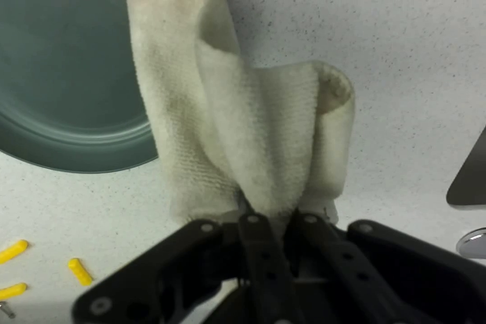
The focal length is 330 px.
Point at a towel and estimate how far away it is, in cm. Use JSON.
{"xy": [251, 125], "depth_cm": 13.4}
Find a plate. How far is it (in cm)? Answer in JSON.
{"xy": [23, 66], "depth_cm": 29.1}
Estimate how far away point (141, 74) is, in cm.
15.6
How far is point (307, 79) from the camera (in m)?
0.14
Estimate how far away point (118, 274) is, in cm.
9.7
